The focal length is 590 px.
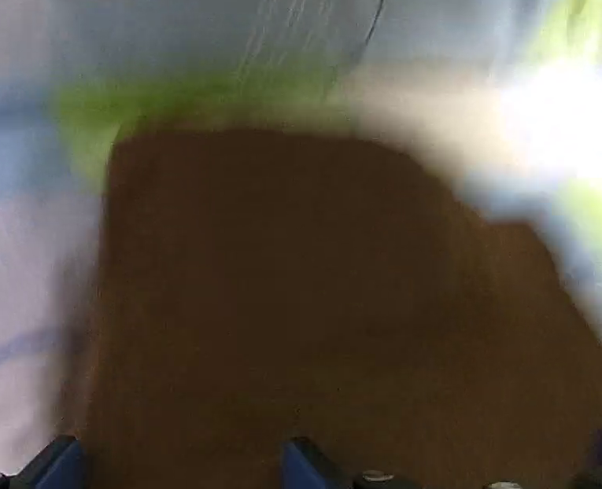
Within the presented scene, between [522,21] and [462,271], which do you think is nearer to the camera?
[462,271]

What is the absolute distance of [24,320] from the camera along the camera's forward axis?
0.593ft

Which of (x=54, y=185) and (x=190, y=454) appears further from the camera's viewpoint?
(x=54, y=185)

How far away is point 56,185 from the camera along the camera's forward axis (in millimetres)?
223

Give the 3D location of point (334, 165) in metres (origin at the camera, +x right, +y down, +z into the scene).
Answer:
(0.014, -0.034, 0.245)

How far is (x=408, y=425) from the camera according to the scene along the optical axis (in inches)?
7.07

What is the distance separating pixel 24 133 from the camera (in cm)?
23.6

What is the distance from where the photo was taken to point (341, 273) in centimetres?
21.5

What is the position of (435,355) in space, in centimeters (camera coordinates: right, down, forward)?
(5.0, 3.9, 20.7)

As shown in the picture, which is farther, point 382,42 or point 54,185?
point 382,42

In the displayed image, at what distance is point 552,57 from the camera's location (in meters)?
0.414

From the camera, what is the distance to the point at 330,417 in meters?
0.175

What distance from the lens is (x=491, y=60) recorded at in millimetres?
376

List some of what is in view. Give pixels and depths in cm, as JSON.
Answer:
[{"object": "brown cloth", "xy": [312, 303], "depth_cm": 20.5}]

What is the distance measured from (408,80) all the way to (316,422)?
0.787ft

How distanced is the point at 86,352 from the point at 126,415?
3.2cm

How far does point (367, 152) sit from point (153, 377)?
0.139m

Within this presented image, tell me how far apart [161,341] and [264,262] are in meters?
0.049
